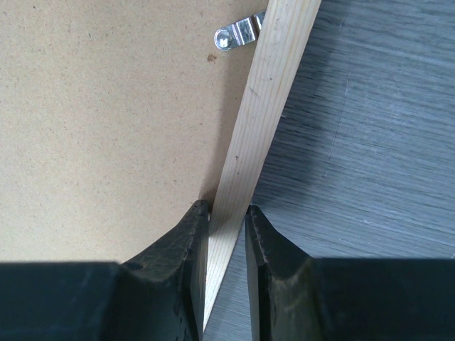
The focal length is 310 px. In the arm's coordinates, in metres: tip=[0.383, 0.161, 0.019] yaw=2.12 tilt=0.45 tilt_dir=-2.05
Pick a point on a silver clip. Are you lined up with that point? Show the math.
Silver clip: pixel (236, 35)
Going straight down, the gripper lands at: (227, 211)
Gap right in the image ≈ 0.006 m
Gap up in the image ≈ 0.078 m
Image right, in the arm's axes = (cos(yaw), sin(yaw)) = (cos(2.12), sin(2.12)) = (-0.522, 0.853)
Image up, in the arm's axes = (-sin(yaw), cos(yaw)) = (-0.853, -0.522)
Move = gap right × image right + gap up × image up = 0.006 × (-0.522, 0.853) + 0.078 × (-0.853, -0.522) = (-0.070, -0.036) m
Goal = tip + move = (0.383, 0.161) + (-0.070, -0.036) = (0.313, 0.125) m
Length of the move = √((-0.070)² + (-0.036)²) = 0.079 m
Lined up (within 0.02 m)? 0.079 ≥ 0.02, so no
